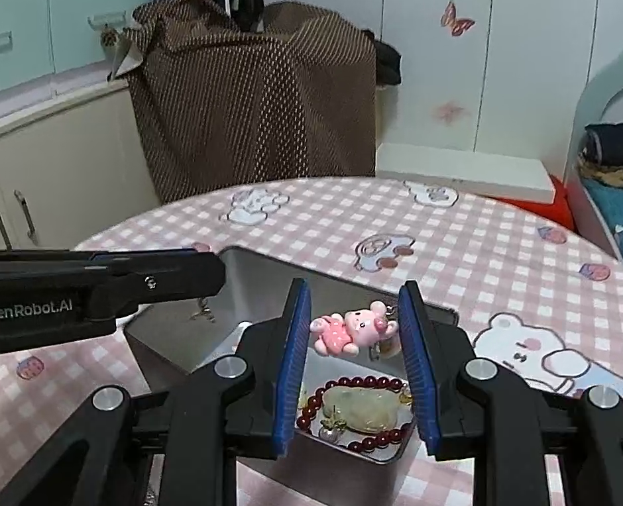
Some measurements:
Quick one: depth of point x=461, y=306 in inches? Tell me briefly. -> 11.5 in.
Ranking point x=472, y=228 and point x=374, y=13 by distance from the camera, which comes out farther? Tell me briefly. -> Point x=374, y=13, by depth.
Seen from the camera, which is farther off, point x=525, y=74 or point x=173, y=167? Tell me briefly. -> Point x=525, y=74.
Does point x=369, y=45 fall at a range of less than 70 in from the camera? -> yes
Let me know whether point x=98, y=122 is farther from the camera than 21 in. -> yes
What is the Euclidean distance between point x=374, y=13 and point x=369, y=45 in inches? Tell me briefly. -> 14.4 in or so.
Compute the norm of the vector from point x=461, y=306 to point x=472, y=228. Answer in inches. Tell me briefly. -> I get 4.8 in.
